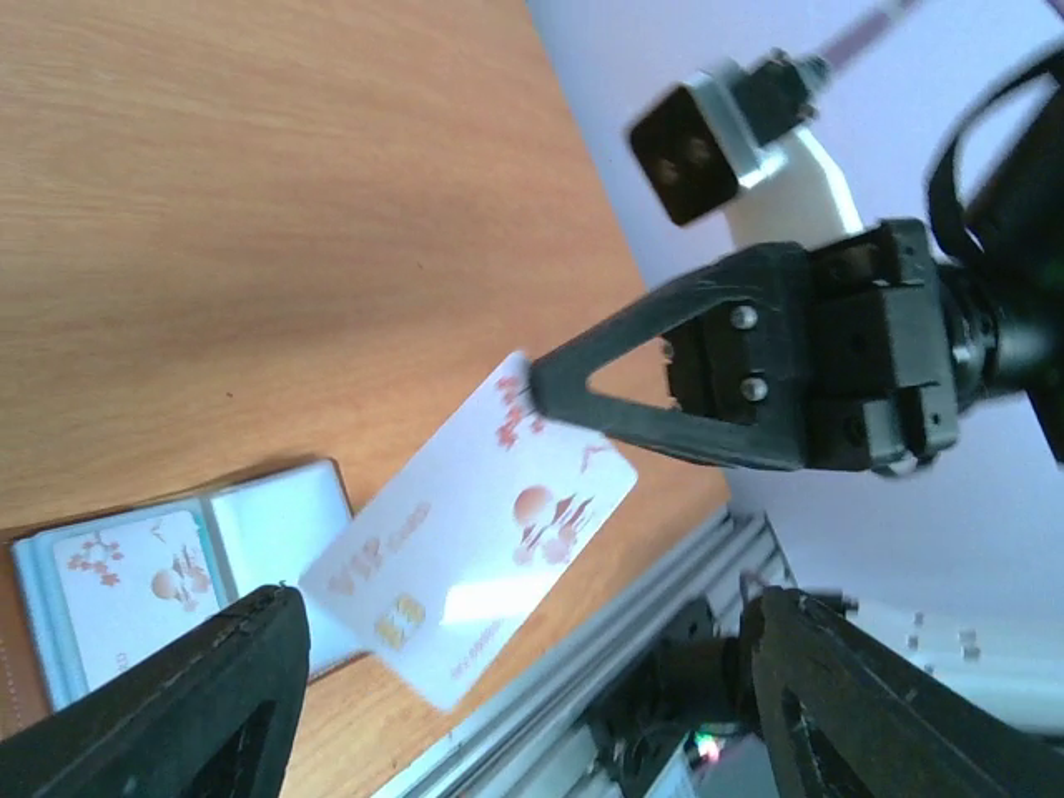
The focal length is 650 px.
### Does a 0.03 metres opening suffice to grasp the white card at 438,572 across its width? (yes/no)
No

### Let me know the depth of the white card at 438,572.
Approx. 17.2 centimetres

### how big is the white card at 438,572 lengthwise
Approx. 7.9 centimetres

